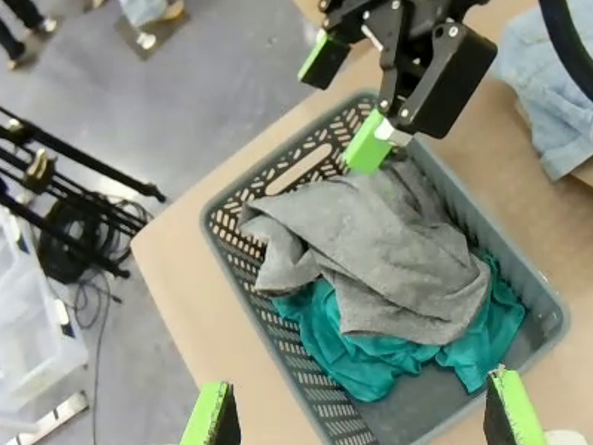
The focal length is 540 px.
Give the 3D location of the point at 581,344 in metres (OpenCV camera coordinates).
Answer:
(0.280, 0.125, 0.473)

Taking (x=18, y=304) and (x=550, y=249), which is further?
(x=18, y=304)

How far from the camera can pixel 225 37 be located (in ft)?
6.66

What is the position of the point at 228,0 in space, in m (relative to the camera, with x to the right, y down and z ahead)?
(-0.296, -0.915, 2.102)

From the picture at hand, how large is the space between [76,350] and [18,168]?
0.77 meters

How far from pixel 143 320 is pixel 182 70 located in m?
0.98

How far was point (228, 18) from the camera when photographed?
2.06 metres

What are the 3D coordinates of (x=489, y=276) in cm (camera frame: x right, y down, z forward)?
(17.7, 5.1, 47.4)

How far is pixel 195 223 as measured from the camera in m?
0.70

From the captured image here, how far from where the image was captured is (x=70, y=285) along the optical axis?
75.32 inches

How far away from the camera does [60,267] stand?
1874 mm

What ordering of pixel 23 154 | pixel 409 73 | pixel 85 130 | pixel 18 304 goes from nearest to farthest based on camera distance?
1. pixel 409 73
2. pixel 23 154
3. pixel 18 304
4. pixel 85 130

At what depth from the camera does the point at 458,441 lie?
49.0 centimetres

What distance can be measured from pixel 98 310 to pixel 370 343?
1.57 m

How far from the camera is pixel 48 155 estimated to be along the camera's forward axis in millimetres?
1210

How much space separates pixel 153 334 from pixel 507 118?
4.667 ft

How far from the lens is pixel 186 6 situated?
2.19 m

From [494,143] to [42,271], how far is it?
169.7 centimetres

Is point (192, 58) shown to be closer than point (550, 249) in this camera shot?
No

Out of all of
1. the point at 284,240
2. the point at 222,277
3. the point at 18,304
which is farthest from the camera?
the point at 18,304

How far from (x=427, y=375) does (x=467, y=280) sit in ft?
0.37

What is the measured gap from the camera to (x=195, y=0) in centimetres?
218.6

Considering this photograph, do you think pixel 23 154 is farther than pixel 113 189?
No
